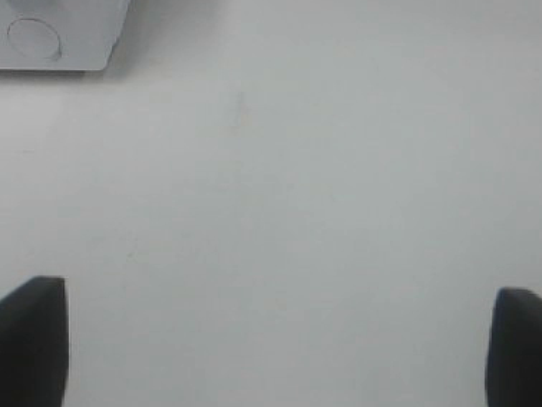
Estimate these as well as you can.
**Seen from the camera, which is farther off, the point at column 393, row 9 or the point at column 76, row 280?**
the point at column 393, row 9

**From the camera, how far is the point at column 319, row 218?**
451 mm

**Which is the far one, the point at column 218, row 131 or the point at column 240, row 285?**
the point at column 218, row 131

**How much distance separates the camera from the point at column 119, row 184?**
472 mm

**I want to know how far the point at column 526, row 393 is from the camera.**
109 mm

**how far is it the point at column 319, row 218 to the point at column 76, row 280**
149 mm

